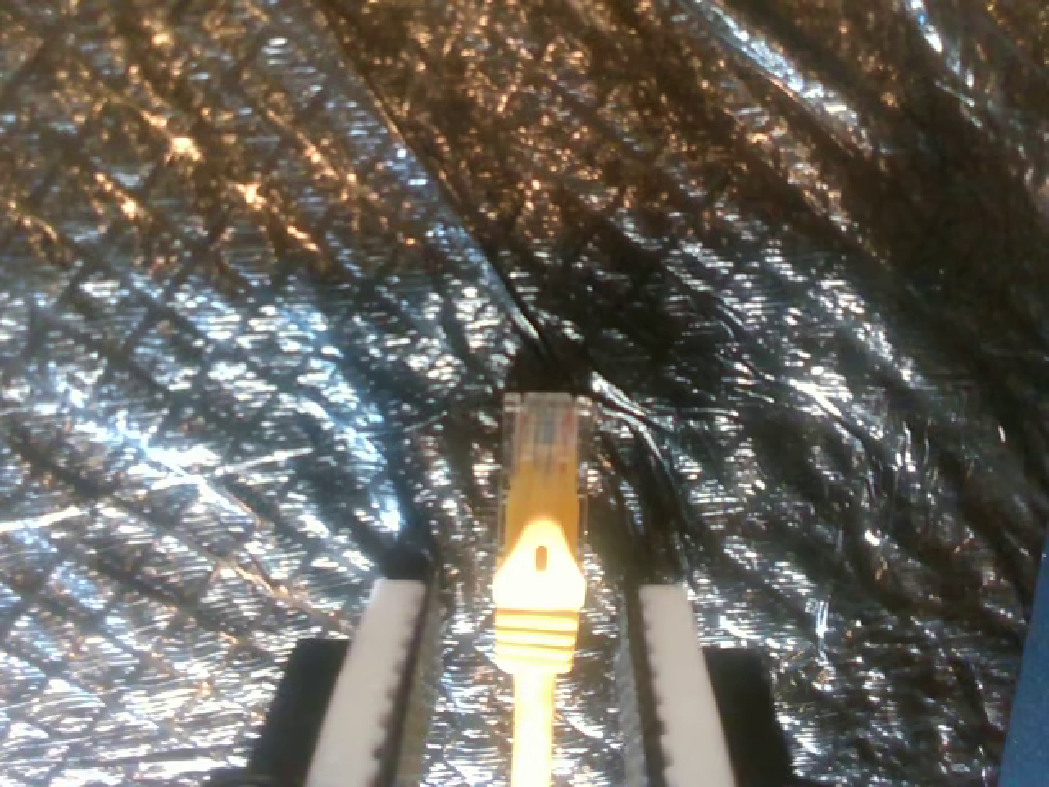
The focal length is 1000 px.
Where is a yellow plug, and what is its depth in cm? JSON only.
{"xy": [541, 586], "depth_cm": 12.9}
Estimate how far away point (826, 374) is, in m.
0.139
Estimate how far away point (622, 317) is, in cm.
13.1
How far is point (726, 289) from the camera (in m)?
0.132
